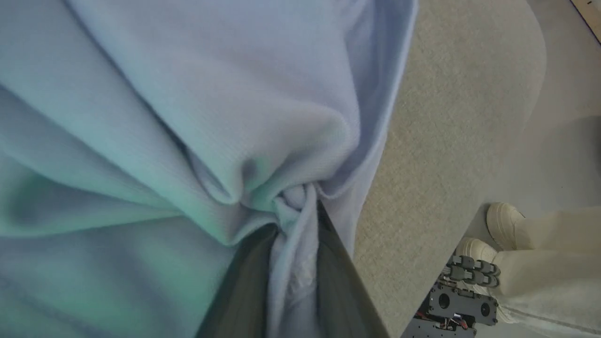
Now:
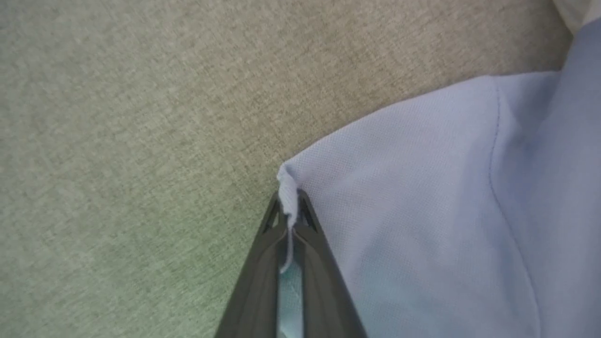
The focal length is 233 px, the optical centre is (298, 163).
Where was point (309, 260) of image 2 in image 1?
moved
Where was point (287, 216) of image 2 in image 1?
moved
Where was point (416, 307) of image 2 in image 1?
out of view
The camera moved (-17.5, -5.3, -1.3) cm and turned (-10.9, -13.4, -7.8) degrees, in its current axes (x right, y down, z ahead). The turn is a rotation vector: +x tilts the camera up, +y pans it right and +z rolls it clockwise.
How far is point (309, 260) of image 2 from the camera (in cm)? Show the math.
Match in image 1: it moved, so can't triangulate
Depth by eye ~ 6.5 cm
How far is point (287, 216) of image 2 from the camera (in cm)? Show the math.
Match in image 1: it moved, so can't triangulate
Depth by eye ~ 8.0 cm
